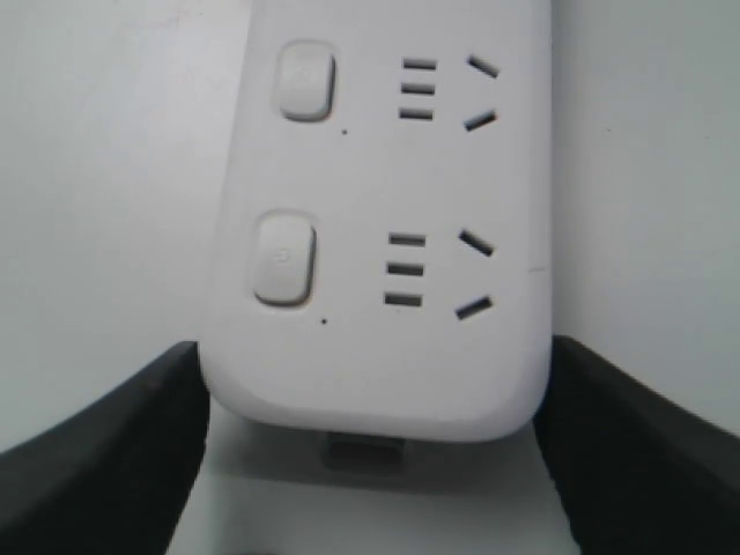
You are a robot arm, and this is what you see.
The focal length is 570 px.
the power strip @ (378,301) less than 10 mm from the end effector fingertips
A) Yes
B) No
B) No
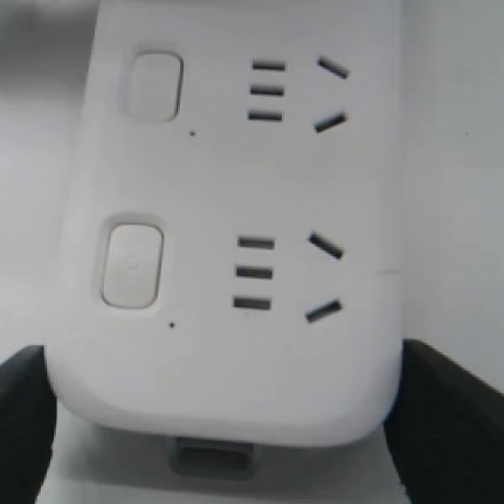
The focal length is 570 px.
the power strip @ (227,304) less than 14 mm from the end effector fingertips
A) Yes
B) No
B) No
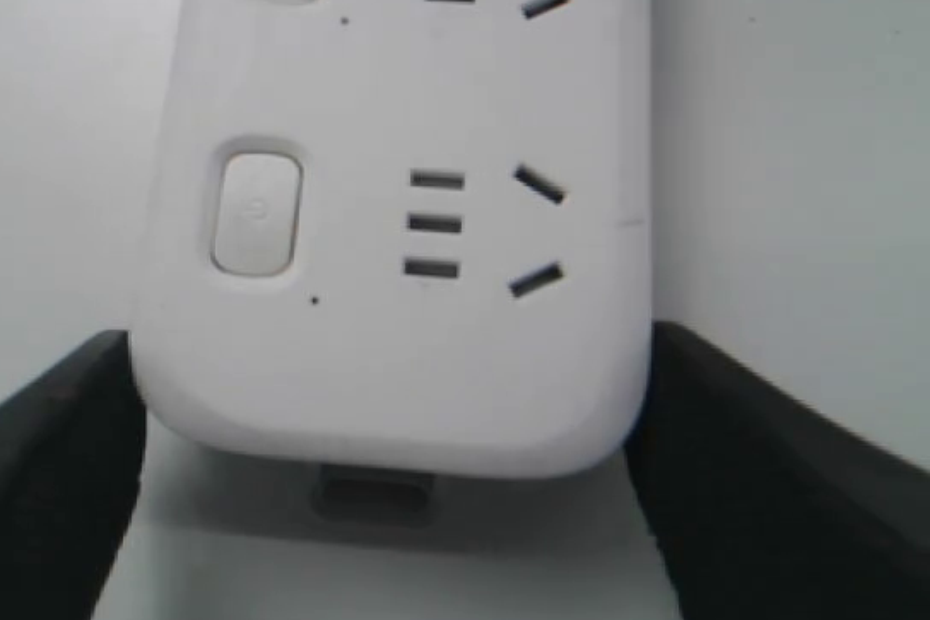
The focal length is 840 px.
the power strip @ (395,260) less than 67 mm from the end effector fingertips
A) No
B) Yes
B) Yes
